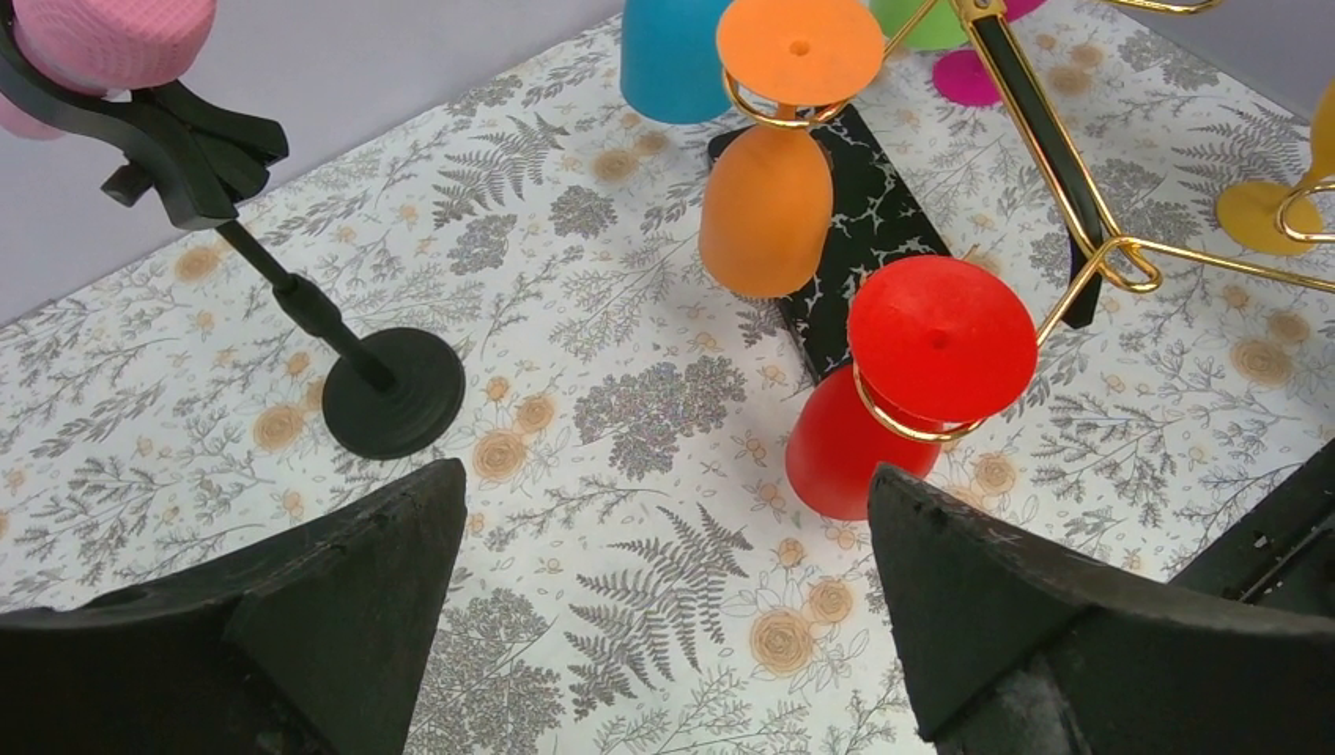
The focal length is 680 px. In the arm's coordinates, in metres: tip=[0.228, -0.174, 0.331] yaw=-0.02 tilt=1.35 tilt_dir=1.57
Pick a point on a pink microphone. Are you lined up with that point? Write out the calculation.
Pink microphone: pixel (104, 46)
Spot straight below the gripper: (701, 643)
Error right in the picture: about -0.161 m
Error up in the picture: about 0.124 m
Picture right, in the arm's axes = (cos(yaw), sin(yaw)) = (cos(-0.02), sin(-0.02)) = (1.000, -0.020)
Picture up, in the arm's axes = (-sin(yaw), cos(yaw)) = (0.020, 1.000)
Move = error right * picture right + error up * picture up = -0.161 * (1.000, -0.020) + 0.124 * (0.020, 1.000) = (-0.159, 0.127) m
Target = tip + move = (0.228, -0.174) + (-0.159, 0.127) = (0.069, -0.047) m
Length of the move = sqrt((-0.159)^2 + 0.127^2) = 0.203 m
Lined up (within 0.02 m)? 0.203 >= 0.02, so no
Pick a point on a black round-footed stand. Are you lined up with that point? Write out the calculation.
Black round-footed stand: pixel (395, 376)
Spot straight below the gripper: (701, 643)
Error right in the picture: about -0.230 m
Error up in the picture: about 0.190 m
Picture right, in the arm's axes = (cos(yaw), sin(yaw)) = (cos(-0.02), sin(-0.02)) = (1.000, -0.020)
Picture up, in the arm's axes = (-sin(yaw), cos(yaw)) = (0.020, 1.000)
Move = error right * picture right + error up * picture up = -0.230 * (1.000, -0.020) + 0.190 * (0.020, 1.000) = (-0.226, 0.195) m
Target = tip + move = (0.228, -0.174) + (-0.226, 0.195) = (0.002, 0.021) m
Length of the move = sqrt((-0.226)^2 + 0.195^2) = 0.298 m
Lined up (within 0.02 m)? 0.298 >= 0.02, so no
